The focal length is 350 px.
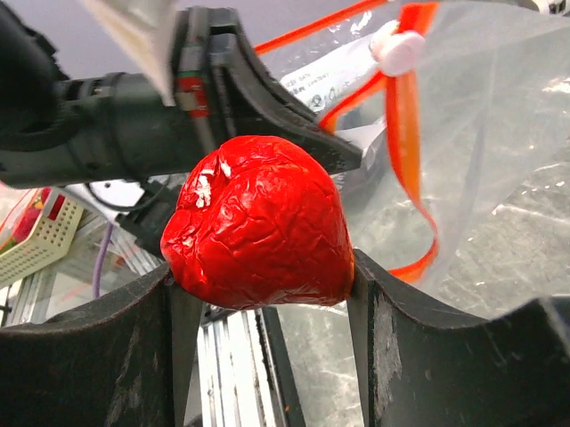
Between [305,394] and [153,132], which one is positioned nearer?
[153,132]

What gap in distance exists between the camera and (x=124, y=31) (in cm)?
12.2

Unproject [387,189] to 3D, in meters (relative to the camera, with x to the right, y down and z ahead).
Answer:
(0.118, -0.026, 0.430)

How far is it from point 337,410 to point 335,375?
1.20 inches

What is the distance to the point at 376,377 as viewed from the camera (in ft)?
0.341

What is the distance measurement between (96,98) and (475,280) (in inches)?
13.10

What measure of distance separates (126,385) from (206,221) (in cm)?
4.4

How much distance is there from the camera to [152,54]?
0.129 meters

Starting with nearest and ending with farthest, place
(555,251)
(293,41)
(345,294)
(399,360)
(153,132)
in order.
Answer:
1. (399,360)
2. (345,294)
3. (153,132)
4. (555,251)
5. (293,41)

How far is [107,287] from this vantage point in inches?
24.93

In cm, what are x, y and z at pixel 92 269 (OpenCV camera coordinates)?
(-40.2, 11.9, 70.1)

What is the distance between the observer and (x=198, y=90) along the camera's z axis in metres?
0.146

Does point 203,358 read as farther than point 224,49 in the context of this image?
Yes

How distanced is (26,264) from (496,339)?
938 millimetres

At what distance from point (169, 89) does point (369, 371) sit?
5.16 inches

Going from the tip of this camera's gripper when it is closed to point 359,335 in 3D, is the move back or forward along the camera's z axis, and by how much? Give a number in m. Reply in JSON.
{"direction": "back", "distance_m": 0.023}

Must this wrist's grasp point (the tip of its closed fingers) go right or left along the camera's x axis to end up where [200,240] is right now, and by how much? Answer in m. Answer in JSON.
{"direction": "left", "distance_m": 0.022}

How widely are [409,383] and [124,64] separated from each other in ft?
2.088

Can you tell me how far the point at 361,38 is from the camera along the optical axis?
370 mm

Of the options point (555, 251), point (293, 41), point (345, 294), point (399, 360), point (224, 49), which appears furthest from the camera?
point (293, 41)

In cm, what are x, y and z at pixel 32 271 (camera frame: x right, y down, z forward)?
(-58.4, 13.7, 78.0)

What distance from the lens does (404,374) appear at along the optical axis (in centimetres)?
8.0

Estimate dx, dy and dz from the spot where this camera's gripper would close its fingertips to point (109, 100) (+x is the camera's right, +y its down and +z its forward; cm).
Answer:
(-8.7, -7.2, 2.2)

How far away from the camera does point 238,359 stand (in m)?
0.405

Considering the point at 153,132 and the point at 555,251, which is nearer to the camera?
the point at 153,132

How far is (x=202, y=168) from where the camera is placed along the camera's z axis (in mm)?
110

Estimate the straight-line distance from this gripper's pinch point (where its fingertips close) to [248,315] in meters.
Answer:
0.311
